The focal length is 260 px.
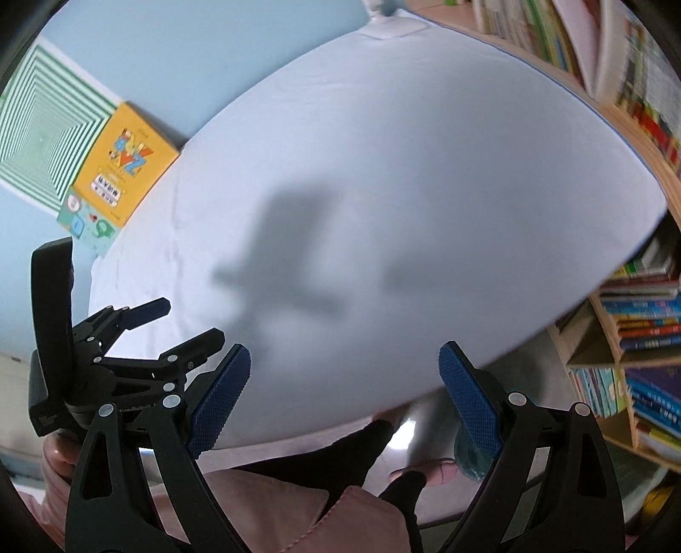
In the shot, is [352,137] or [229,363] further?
[352,137]

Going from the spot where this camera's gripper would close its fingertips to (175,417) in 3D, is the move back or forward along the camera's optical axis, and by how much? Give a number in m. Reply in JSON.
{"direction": "back", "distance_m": 0.069}

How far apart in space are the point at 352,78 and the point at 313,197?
0.772ft

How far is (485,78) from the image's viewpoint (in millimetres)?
227

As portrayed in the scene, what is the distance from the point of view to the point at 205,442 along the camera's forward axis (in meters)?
0.065

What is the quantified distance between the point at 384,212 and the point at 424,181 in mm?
48

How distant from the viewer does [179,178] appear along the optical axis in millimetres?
449

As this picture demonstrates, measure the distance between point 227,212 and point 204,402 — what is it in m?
0.307

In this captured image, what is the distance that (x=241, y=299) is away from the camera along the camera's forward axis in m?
0.266

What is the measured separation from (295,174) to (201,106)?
0.445 metres

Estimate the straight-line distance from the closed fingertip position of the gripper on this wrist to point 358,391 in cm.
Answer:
8.3

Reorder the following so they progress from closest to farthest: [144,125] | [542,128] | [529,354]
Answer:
[542,128] → [144,125] → [529,354]

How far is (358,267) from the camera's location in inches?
8.76

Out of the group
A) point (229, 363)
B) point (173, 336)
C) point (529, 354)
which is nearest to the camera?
point (229, 363)

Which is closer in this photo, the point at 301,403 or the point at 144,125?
the point at 301,403

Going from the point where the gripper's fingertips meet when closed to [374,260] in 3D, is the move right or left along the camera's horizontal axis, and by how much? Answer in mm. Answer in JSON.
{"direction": "right", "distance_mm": 24}

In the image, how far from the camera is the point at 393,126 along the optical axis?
0.839 feet

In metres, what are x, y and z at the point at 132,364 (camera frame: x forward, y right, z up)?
(0.109, -0.125, -0.051)

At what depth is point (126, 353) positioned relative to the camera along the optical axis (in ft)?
1.188

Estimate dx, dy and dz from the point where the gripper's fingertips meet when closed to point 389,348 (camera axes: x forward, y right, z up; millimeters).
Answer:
(64, 33, -18)

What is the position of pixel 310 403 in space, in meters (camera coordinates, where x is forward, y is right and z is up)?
(0.204, -0.030, -0.108)

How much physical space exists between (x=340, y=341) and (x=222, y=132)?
481 mm

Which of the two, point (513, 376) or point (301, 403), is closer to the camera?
point (301, 403)

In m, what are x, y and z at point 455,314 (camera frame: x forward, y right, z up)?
(0.180, 0.082, -0.027)

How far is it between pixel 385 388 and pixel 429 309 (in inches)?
2.73

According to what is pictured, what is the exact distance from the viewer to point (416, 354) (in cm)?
18.4

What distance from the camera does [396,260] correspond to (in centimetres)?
21.1
